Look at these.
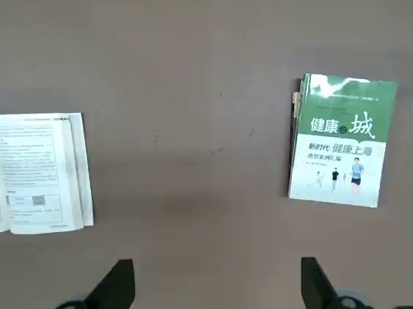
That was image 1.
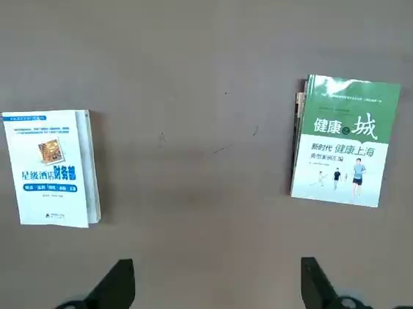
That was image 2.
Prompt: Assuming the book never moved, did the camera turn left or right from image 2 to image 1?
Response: left

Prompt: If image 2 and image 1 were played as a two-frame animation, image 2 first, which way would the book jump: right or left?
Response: right

